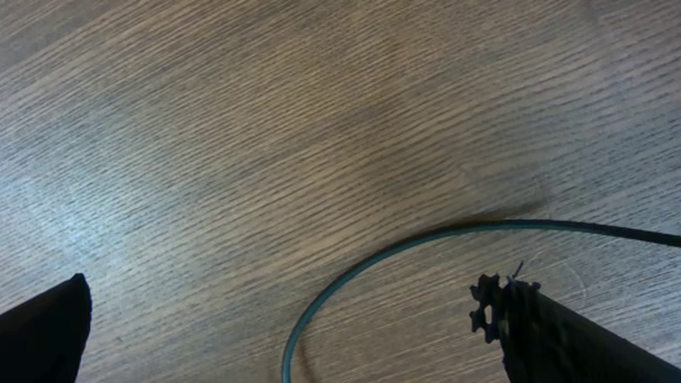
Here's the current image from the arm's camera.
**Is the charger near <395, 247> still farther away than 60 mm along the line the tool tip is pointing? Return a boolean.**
true

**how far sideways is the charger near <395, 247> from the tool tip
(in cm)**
It's 4.5 cm to the right.

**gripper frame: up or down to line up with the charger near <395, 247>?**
The gripper should go down.

